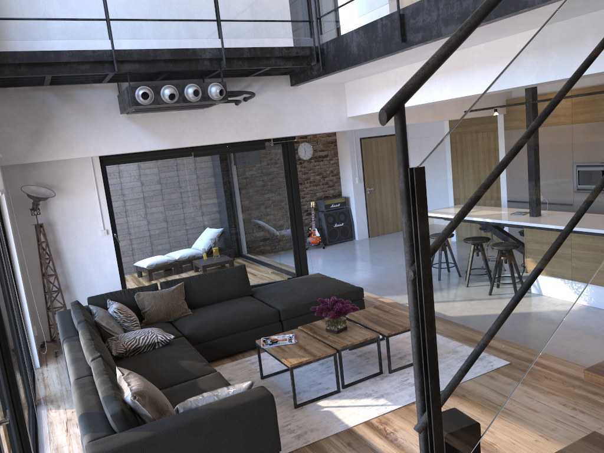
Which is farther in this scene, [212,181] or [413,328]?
[212,181]

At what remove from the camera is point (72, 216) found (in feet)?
19.5

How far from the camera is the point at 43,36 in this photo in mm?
4643

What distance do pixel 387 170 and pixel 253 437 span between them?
9.01 m

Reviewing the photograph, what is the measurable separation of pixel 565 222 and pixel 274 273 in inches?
248

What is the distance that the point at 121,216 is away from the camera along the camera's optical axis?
7.00 m

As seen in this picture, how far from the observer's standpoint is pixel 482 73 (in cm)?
493

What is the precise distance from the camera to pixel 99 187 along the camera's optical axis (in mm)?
6051

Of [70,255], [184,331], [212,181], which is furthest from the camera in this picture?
[212,181]

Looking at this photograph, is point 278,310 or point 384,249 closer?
point 278,310

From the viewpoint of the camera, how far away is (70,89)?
5453 mm

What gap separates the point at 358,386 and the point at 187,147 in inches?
149

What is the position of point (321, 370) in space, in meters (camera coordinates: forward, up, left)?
(4.51, -1.17, -0.17)

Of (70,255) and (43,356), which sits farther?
(70,255)

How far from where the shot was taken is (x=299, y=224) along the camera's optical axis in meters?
7.44

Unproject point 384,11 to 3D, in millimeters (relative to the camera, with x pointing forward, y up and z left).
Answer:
(6561, 2798, -1032)

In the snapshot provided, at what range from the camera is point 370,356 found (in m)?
4.68

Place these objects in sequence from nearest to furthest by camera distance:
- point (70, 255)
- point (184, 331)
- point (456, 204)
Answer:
point (456, 204) < point (184, 331) < point (70, 255)

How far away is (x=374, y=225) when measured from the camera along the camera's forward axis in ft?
36.9

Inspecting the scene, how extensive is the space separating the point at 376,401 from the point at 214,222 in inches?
160

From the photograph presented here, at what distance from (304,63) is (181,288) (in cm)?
284

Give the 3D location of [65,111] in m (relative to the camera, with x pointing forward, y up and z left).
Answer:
(5.45, 1.28, 2.46)

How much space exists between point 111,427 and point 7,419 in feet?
2.69
